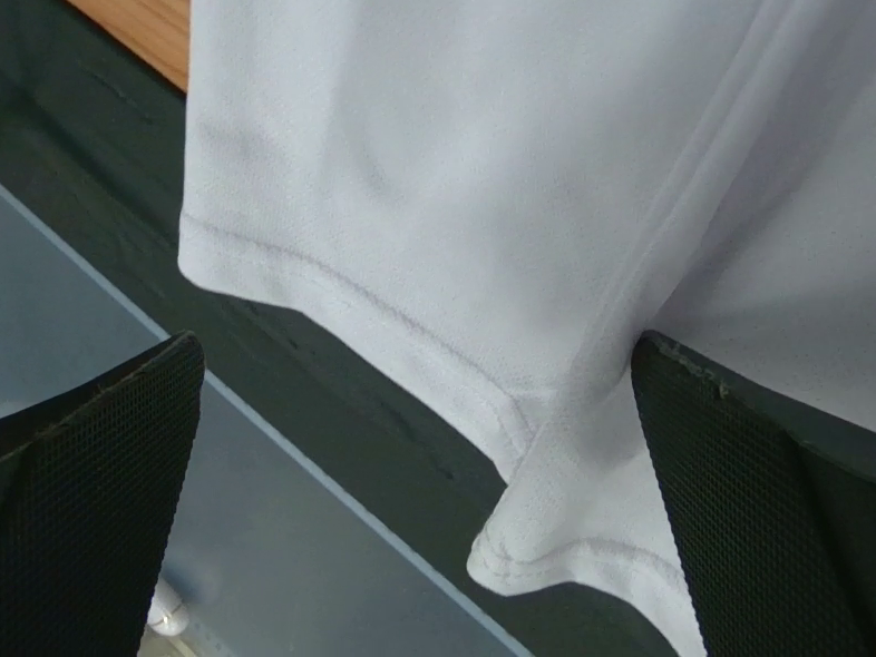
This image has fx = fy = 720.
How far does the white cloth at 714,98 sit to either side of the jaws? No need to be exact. It comes to 2 inches right.
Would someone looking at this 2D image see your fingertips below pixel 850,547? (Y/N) N.
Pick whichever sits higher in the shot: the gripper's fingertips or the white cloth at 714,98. The white cloth at 714,98 is higher in the shot.
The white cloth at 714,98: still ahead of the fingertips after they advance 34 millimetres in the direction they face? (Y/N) N
